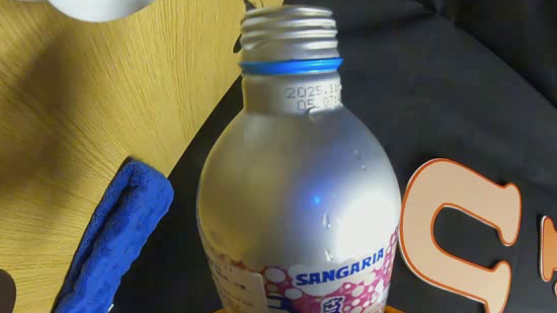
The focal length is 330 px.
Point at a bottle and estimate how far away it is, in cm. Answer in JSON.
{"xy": [298, 200], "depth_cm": 7.3}
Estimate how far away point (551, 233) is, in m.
0.659
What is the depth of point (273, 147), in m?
0.077
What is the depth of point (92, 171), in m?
0.265
